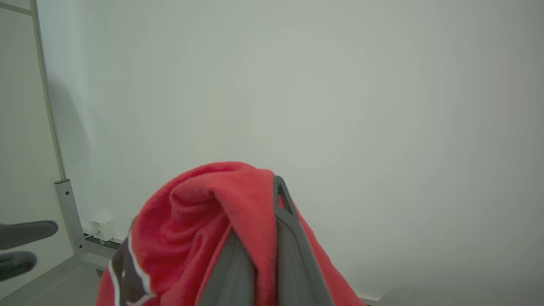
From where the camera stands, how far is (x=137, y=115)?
2.431ft

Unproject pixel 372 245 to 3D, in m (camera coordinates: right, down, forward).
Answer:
(0.300, 0.228, 0.610)

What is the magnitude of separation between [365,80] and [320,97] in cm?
11.4

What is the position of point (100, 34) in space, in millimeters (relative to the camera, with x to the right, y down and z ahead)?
(-609, -476, 691)

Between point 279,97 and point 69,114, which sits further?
point 69,114

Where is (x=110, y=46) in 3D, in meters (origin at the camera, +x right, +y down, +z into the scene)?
(-0.568, -0.432, 0.692)

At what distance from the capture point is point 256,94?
1.949 feet

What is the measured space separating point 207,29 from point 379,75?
49.1cm

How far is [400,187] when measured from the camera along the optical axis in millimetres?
544

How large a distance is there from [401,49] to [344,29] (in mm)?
144

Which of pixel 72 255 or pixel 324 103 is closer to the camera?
pixel 324 103

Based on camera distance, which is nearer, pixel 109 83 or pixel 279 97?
pixel 279 97

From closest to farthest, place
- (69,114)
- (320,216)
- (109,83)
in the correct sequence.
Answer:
(320,216) < (109,83) < (69,114)

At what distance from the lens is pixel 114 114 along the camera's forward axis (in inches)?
30.42

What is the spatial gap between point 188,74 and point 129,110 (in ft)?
0.975

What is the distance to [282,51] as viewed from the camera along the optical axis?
54.3cm

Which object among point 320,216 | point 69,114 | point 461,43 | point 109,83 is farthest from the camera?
point 69,114

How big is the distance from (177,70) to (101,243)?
0.759m

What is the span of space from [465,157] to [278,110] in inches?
19.13

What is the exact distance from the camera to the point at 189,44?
61.1 cm

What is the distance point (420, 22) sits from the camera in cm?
44.0

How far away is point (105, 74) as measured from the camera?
2.406 feet

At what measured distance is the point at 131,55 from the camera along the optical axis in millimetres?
677
